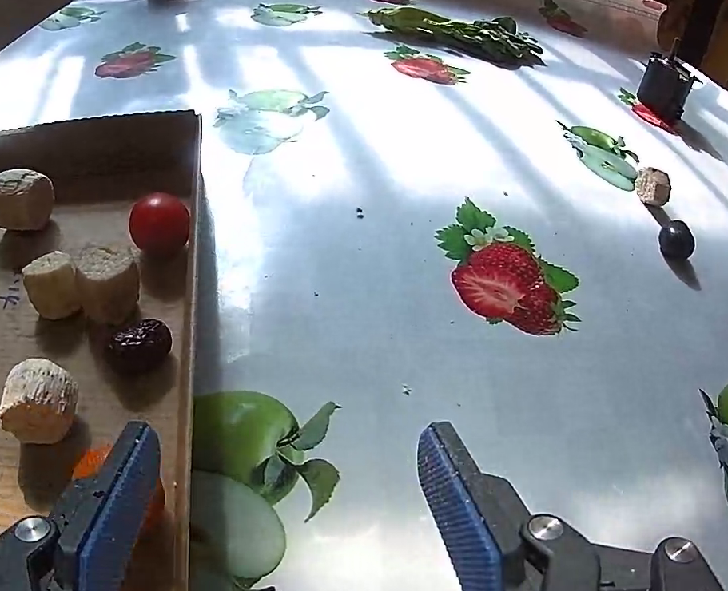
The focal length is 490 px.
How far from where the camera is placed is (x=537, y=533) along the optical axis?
0.076 meters

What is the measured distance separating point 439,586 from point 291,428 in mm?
79

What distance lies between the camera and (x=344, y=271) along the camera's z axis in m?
0.229

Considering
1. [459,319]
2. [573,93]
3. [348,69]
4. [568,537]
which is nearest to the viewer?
[568,537]

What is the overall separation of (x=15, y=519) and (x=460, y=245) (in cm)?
23.5

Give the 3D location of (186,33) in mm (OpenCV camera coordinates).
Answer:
(-168, -264, 417)

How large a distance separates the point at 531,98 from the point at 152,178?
1.058 ft

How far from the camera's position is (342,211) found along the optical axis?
0.845 ft

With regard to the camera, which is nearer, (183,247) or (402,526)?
(402,526)

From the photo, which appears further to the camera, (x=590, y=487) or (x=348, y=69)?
(x=348, y=69)

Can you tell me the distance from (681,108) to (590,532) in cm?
47.9

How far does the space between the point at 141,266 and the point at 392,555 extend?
16.4 cm

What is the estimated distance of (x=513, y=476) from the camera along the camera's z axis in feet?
0.567

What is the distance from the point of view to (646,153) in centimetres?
37.1

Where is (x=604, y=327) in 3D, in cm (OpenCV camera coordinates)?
(12.3, 1.6, 22.9)

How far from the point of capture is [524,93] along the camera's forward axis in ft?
1.312

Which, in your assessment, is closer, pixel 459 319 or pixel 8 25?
pixel 459 319

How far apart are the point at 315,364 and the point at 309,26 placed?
1.301ft

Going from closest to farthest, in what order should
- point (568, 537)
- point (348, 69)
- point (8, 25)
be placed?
point (568, 537) < point (348, 69) < point (8, 25)

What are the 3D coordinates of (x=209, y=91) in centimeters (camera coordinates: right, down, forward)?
(-11.2, -15.5, 33.4)

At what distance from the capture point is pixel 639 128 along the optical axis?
40.6 centimetres

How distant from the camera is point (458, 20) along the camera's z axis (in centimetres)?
53.5

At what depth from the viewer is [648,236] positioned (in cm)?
28.7
